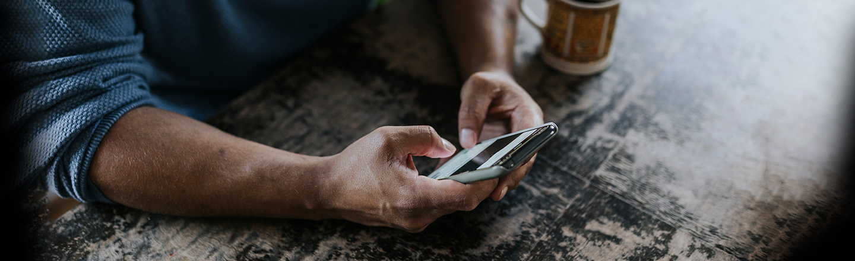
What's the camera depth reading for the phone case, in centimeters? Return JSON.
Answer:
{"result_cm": 58.9}
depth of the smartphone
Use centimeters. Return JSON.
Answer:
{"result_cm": 62.6}
